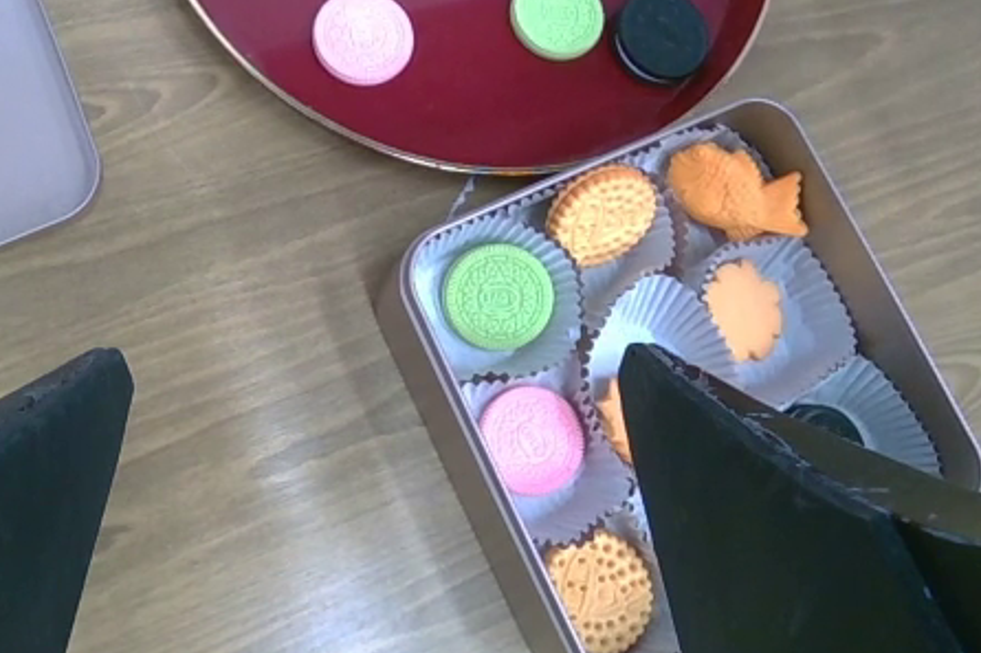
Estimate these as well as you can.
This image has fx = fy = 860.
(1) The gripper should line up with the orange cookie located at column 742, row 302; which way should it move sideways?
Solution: Right
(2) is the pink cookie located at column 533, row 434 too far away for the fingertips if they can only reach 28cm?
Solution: No
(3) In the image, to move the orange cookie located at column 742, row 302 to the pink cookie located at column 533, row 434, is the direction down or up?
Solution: Down
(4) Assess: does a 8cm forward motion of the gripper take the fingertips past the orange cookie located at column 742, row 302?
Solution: No
